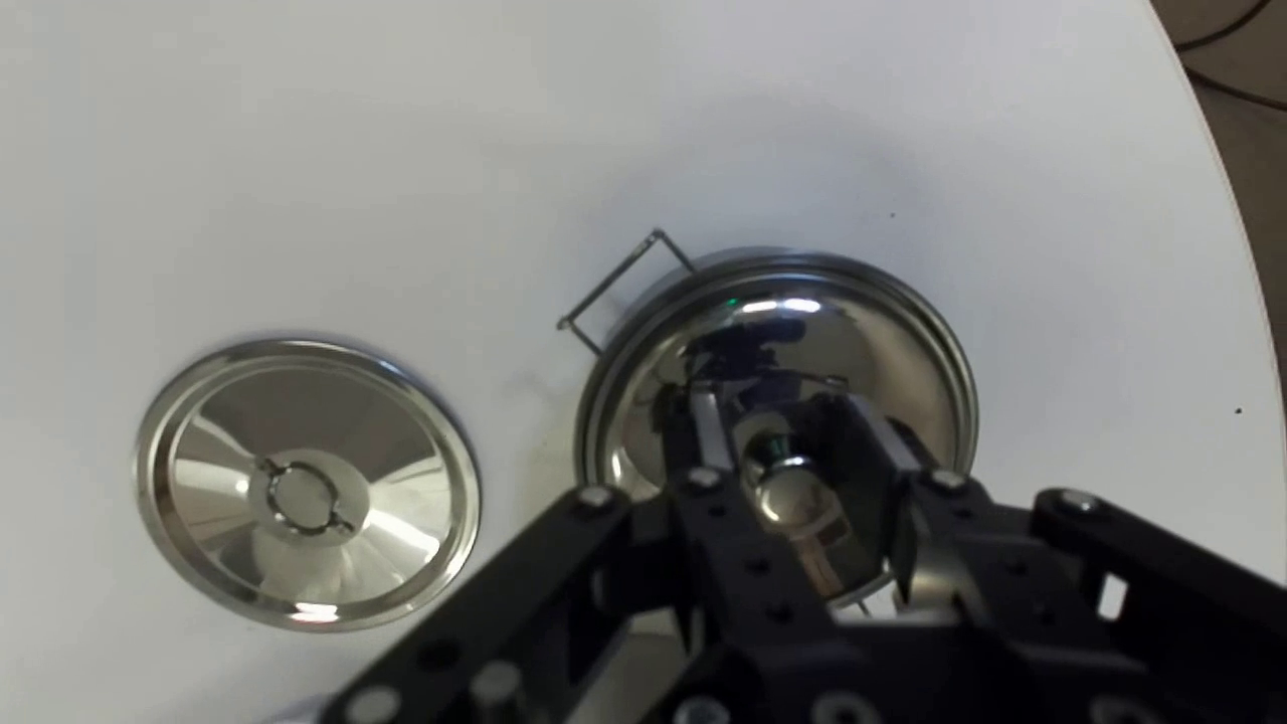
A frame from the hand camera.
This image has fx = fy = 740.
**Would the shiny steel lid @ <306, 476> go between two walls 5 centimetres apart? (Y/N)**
N

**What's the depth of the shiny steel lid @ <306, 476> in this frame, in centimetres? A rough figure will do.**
22 centimetres

